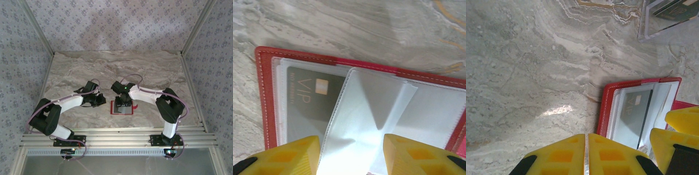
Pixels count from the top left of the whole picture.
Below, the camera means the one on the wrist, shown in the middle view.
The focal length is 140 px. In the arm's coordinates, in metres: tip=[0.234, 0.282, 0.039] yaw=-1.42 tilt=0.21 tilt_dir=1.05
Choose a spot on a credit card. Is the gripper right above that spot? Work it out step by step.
Credit card: at (307, 98)
Spot straight below the gripper: (355, 126)
Gap right in the picture ≈ -0.038 m
Gap up in the picture ≈ 0.020 m
Picture right, in the arm's axes = (cos(yaw), sin(yaw)) = (cos(-1.42), sin(-1.42)) = (0.150, -0.989)
Picture up, in the arm's axes = (-sin(yaw), cos(yaw)) = (0.989, 0.150)
Move = gap right * picture right + gap up * picture up = -0.038 * (0.150, -0.989) + 0.020 * (0.989, 0.150) = (0.014, 0.041) m
New position = tip + move = (0.234, 0.282) + (0.014, 0.041) = (0.248, 0.323) m
Distance to move = sqrt(0.014^2 + 0.041^2) = 0.043 m
Lined up (within 0.02 m)? 0.043 >= 0.02, so no
